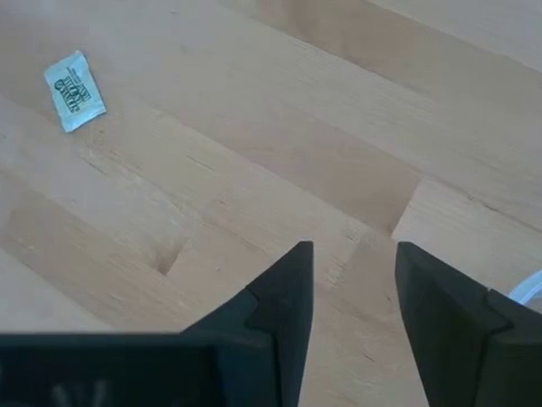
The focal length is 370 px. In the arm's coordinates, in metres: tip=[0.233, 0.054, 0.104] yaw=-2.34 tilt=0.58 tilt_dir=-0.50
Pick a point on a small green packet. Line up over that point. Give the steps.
Small green packet: pixel (69, 78)
Where the gripper would land: (375, 271)
Gap right in the image ≈ -0.232 m
Gap up in the image ≈ 0.146 m
Image right, in the arm's axes = (cos(yaw), sin(yaw)) = (cos(-2.34), sin(-2.34)) = (-0.696, -0.718)
Image up, in the arm's axes = (-sin(yaw), cos(yaw)) = (0.718, -0.696)
Move = gap right × image right + gap up × image up = -0.232 × (-0.696, -0.718) + 0.146 × (0.718, -0.696) = (0.266, 0.065) m
Goal = tip + move = (0.233, 0.054) + (0.266, 0.065) = (0.499, 0.119) m
Distance to move = √(0.266² + 0.065²) = 0.274 m
Lined up already (within 0.02 m)? 0.274 ≥ 0.02, so no
